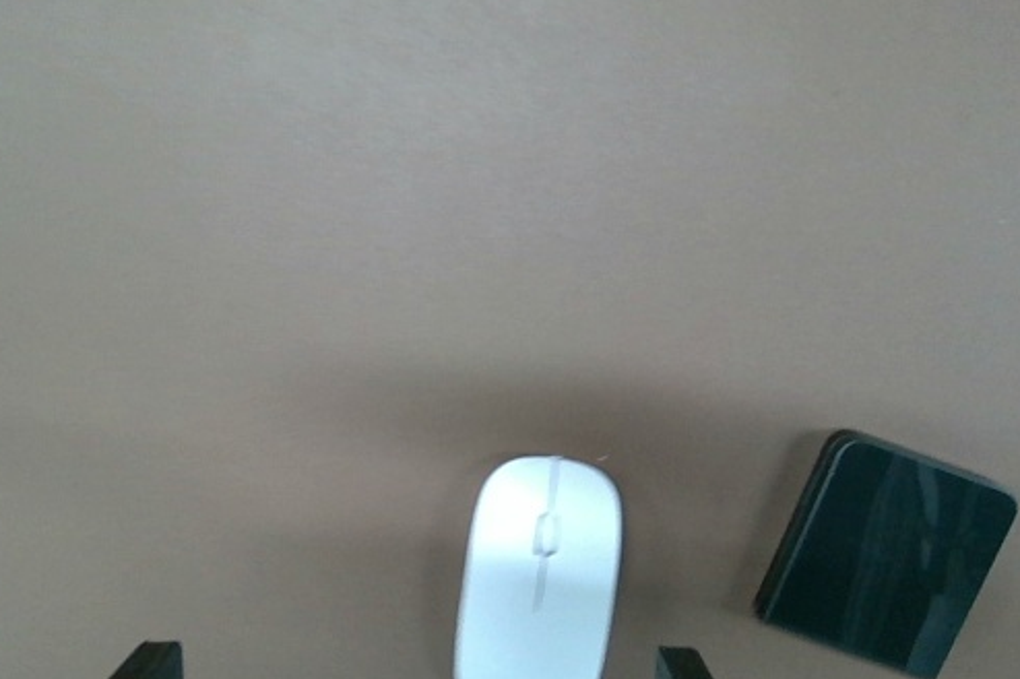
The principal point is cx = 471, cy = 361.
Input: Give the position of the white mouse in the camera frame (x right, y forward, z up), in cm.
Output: (2.6, 31.2, -8.8)
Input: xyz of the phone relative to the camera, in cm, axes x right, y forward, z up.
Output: (16.1, 31.0, -7.4)
